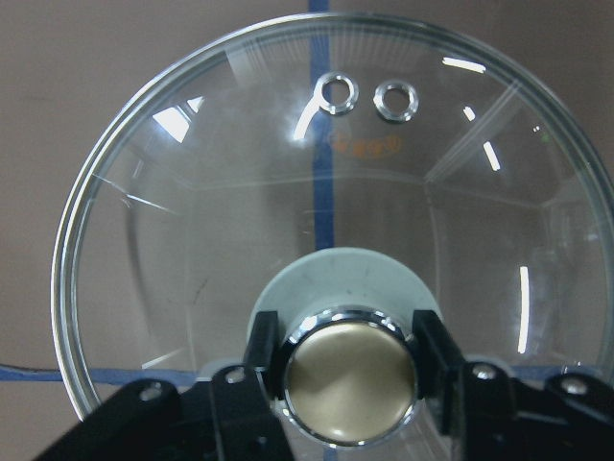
Need depth of the point at [60, 424] from the camera. A rough figure will do.
27 cm
is the point at [325, 220] nearer to camera compared to the point at [352, 344]
no
How far back from the lens is the point at [153, 337]? A rough figure will do.
25 cm
Can you estimate how far the point at [377, 182] is from the point at [153, 337]? A rough figure will do.
15 cm
Is the point at [377, 182] farther from the camera than the point at [412, 322]?
yes
What depth would a depth sensor at the camera report for the point at [295, 68]? A rough figure will do.
21 cm
